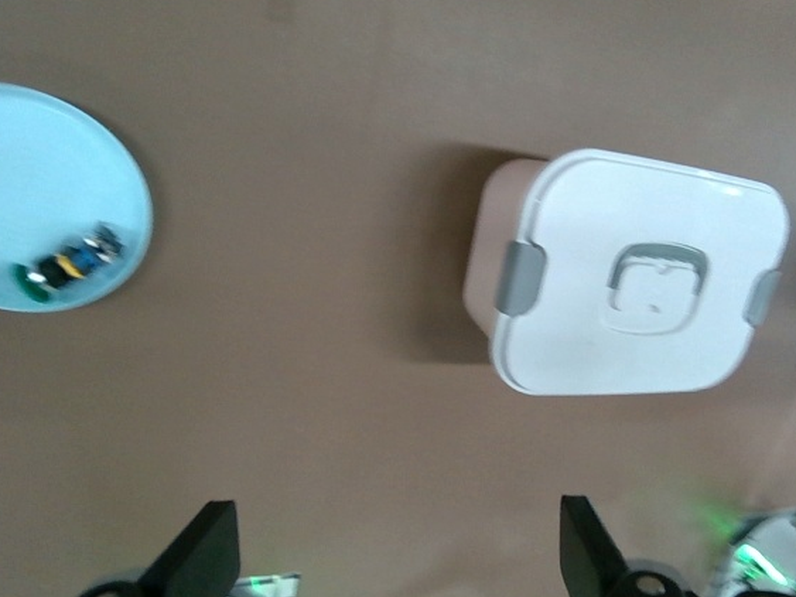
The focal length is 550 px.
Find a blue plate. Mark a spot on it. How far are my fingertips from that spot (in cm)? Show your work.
Where the fingertips would meet: pixel (402, 509), depth ≈ 16.4 cm
Blue plate: pixel (57, 174), depth ≈ 45.9 cm
Forward = object depth − fingertip depth = 45.9 − 16.4 = 29.5 cm
Right of the fingertips ≈ -31.1 cm
Down from the fingertips ≈ -17.0 cm
Straight-line distance = √(forward² + right² + down²) = √(29.5² + (-31.1)² + (-17.0)²) = 46.1 cm
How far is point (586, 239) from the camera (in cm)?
48.8
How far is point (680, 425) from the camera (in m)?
0.866
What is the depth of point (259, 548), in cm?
66.1
